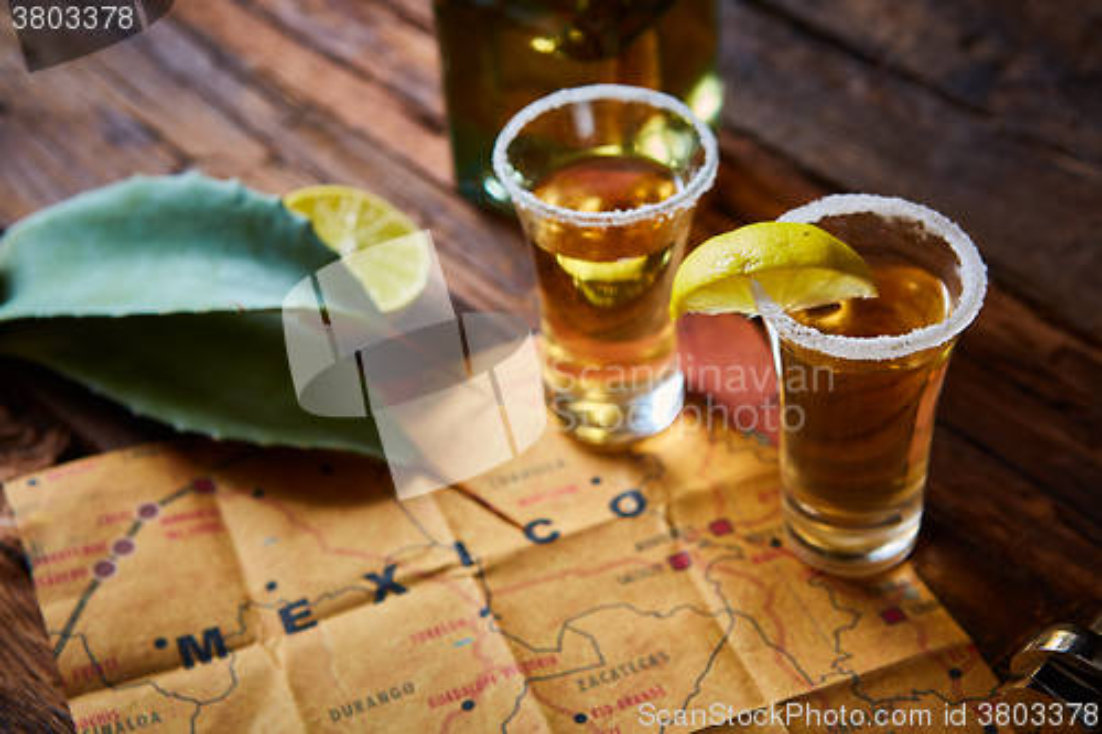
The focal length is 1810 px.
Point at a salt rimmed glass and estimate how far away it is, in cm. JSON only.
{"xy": [869, 389], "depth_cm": 40.2}
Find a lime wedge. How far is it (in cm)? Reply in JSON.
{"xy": [772, 267], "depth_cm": 39.1}
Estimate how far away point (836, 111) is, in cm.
54.0
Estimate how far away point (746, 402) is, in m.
0.479
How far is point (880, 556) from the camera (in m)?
0.432
